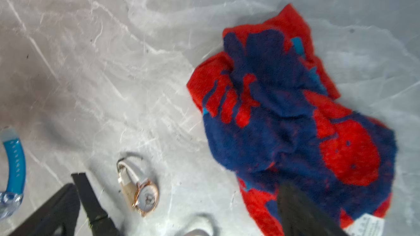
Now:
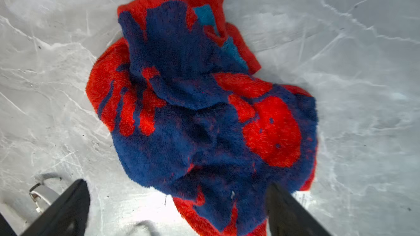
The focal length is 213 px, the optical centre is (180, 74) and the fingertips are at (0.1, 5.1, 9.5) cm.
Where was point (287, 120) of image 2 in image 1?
[364, 144]
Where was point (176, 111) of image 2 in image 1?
[268, 112]
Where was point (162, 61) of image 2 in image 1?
[259, 73]
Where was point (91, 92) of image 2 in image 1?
[194, 87]
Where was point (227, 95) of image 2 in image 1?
[312, 109]
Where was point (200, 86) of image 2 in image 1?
[290, 97]
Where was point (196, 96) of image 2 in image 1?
[285, 105]
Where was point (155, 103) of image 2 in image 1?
[251, 103]
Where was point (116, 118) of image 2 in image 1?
[218, 107]
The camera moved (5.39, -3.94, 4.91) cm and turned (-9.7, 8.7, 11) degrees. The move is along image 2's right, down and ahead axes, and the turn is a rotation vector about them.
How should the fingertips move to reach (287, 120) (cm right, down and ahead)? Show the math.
Match in image 1: (364, 144)
Lens distortion: small
Without the rotation = (364, 144) rotated by (9.7, -8.7, -11) degrees = (315, 72)
Parallax in y = 72 - 120 = -48 px
Pixels from centre = 72 - 74 = -2 px
Depth = (focal length * move down - pixels from centre * move ahead) / parallax = (213 * (-3.94) - (-2) * 4.91) / (-48) = (-839.22 - (-9.82)) / (-48) = -829.4 / (-48) = 17.3 cm
Right of the camera ≈ 8.7 cm
Down from the camera ≈ 3.5 cm
Offset = (right, down, depth) - fingertips = (8.7, 3.5, 17.3) - (0.1, 5.1, 9.5) = (8.6, -1.6, 7.8) cm
Would the fingertips close on that exact spot? no
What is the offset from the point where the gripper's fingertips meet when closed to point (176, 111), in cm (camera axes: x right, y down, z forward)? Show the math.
Match in image 1: (268, 112)
Lens distortion: small
Without the rotation = (268, 112) rotated by (9.7, -8.7, -11) degrees = (233, 61)
Parallax in x = 233 - 176 = 57 px
Pixels from centre = 233 - 180 = 53 px
Depth = (focal length * move right - pixels from centre * move ahead) / parallax = (213 * 5.39 - 53 * 4.91) / 57 = (1148.07 - 260.23) / 57 = 887.84 / 57 = 15.6 cm
Right of the camera ≈ -0.3 cm
Down from the camera ≈ 2.5 cm
Offset = (right, down, depth) - fingertips = (-0.3, 2.5, 15.6) - (0.1, 5.1, 9.5) = (-0.4, -2.6, 6.1) cm
Would the fingertips close on that exact spot? no
